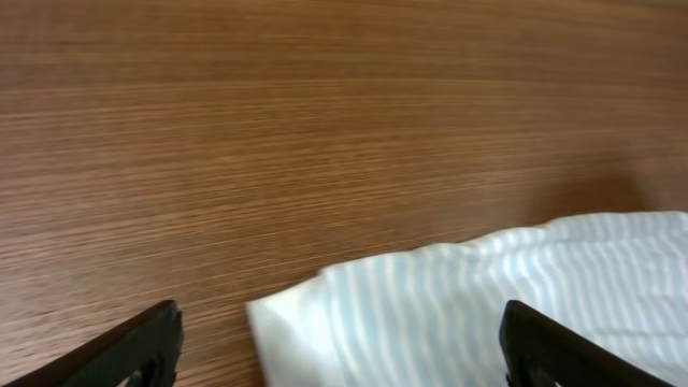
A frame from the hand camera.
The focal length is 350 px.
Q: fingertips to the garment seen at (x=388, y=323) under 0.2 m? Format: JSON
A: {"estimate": true}
